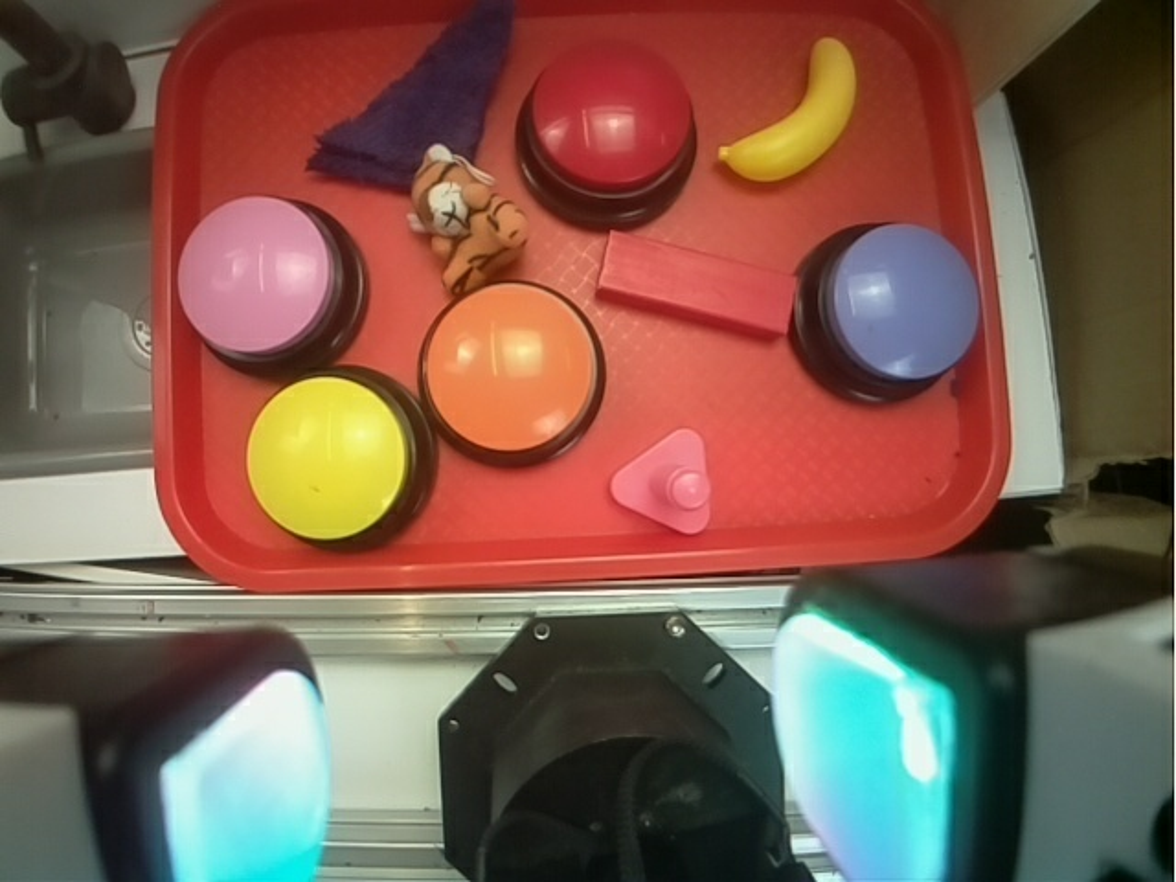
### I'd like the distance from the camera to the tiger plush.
27.2 cm

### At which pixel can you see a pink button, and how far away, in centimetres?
<269, 280>, 26.9 cm

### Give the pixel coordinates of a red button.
<609, 120>

